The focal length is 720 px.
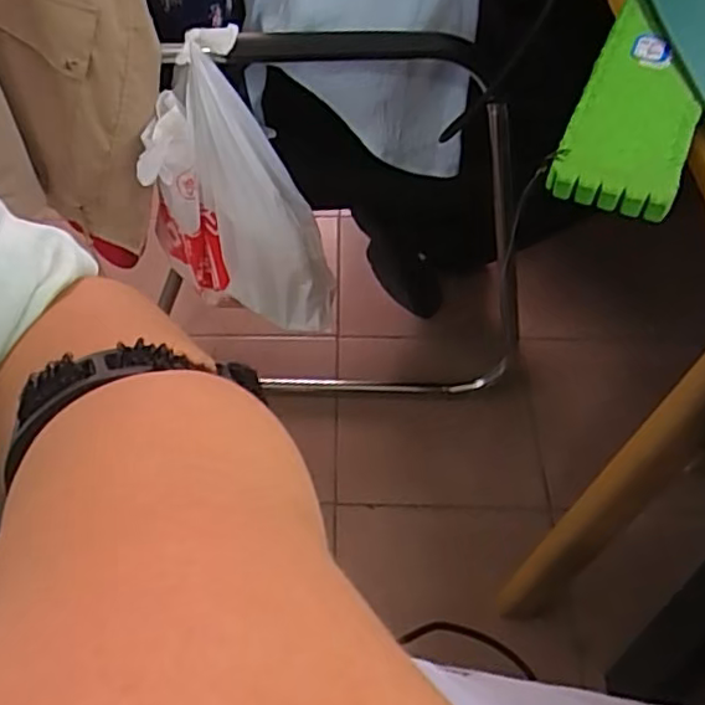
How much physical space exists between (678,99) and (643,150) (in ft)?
0.185

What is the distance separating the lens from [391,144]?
841mm

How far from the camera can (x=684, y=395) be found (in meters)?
0.616

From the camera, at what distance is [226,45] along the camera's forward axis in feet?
2.420

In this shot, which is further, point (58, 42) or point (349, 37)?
point (349, 37)

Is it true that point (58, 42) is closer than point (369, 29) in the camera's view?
Yes

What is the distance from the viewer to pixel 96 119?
73.4cm

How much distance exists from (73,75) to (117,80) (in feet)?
0.145

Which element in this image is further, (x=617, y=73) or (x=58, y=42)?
(x=58, y=42)

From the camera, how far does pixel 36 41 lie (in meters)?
0.688

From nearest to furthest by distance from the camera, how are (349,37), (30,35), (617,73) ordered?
(617,73), (30,35), (349,37)

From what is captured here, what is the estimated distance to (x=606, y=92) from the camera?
416 millimetres

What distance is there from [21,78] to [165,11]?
7.16 inches

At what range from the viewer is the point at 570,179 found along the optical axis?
1.221ft

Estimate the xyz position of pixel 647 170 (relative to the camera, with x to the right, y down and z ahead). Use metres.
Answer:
(0.150, -0.094, 0.371)

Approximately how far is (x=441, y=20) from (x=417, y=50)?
1.80 inches

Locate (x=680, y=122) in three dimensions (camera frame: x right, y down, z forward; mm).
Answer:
(179, -127, 396)

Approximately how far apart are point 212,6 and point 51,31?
0.620 ft

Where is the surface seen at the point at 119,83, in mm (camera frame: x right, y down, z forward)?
(-248, -286, 726)

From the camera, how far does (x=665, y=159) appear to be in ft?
1.238

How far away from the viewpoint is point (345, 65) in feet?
2.494

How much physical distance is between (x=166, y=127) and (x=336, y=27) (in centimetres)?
21.6

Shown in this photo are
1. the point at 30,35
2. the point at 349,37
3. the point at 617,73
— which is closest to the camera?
the point at 617,73
